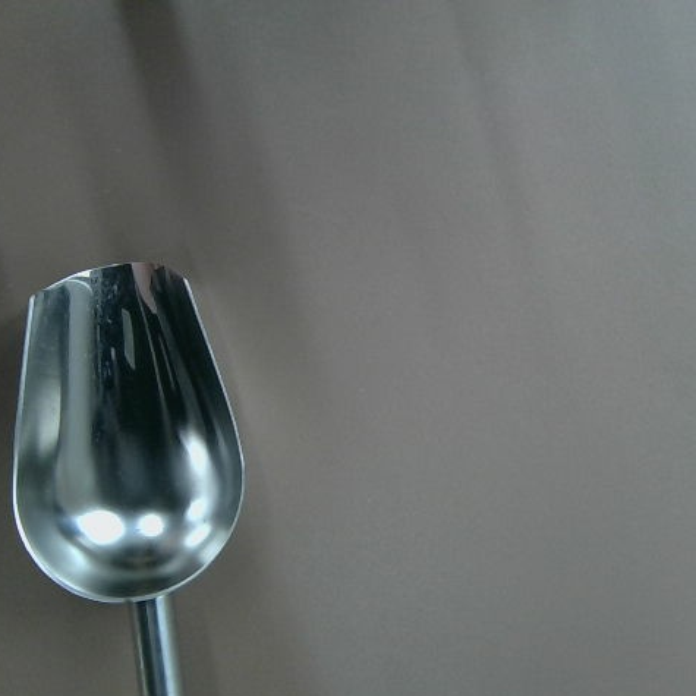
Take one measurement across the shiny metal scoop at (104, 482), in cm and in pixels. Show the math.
Physical span ~ 9.7 cm
Endpoints: (13, 482), (242, 482)
Span in the image = 242 - 13 = 229 px
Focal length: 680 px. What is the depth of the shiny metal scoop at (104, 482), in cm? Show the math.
Depth = focal length * physical span / span in the image = 680 * 9.7 / 229 = 28.8 cm
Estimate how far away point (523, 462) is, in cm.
34.4
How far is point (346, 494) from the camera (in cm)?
33.9
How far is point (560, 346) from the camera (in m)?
0.341
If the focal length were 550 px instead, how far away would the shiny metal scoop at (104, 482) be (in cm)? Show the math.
Depth = focal length * physical span / span in the image = 550 * 9.7 / 229 = 23.3 cm
